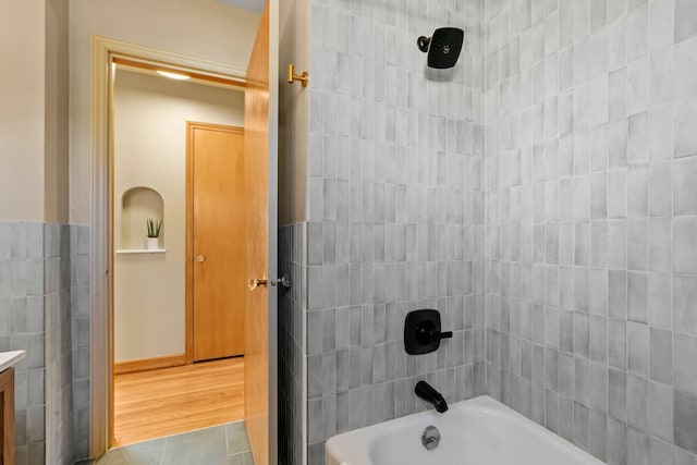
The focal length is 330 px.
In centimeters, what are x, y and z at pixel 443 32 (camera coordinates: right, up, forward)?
(35, 73, 119)

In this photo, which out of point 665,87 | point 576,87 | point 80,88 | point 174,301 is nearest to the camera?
point 665,87

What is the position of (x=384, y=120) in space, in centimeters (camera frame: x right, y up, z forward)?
(14, 44, 127)

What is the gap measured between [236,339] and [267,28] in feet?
9.33

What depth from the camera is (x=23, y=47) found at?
4.91 ft

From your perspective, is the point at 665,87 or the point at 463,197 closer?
the point at 665,87

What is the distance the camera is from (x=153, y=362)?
302cm

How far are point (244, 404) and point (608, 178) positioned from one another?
92.6 inches

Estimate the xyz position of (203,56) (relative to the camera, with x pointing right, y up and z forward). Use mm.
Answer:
(-914, 1109, 2055)

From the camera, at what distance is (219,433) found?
2029 millimetres

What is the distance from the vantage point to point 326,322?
3.87 feet

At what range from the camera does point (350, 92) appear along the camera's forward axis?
47.8 inches

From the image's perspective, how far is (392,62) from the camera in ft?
4.20

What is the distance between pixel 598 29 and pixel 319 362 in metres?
1.43

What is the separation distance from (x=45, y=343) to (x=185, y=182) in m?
1.94

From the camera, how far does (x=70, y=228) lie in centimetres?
176

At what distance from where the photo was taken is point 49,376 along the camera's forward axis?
1527 millimetres

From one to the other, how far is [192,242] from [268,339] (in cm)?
226

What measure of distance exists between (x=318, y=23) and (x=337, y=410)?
1.40 m

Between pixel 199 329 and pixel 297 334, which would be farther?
pixel 199 329

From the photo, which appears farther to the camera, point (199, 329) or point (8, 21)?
point (199, 329)

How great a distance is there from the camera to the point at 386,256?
1.27 m

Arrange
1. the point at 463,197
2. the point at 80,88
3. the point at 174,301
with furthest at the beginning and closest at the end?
the point at 174,301
the point at 80,88
the point at 463,197
